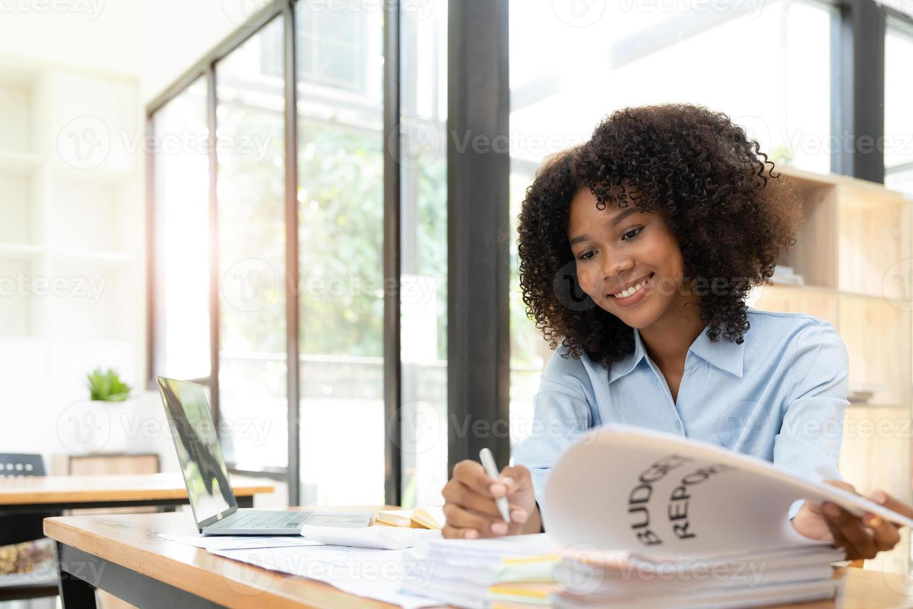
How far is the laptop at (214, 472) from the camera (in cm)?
127.5
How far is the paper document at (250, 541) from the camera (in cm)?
110.0
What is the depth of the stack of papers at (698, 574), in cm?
64.1
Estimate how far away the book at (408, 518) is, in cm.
128.1
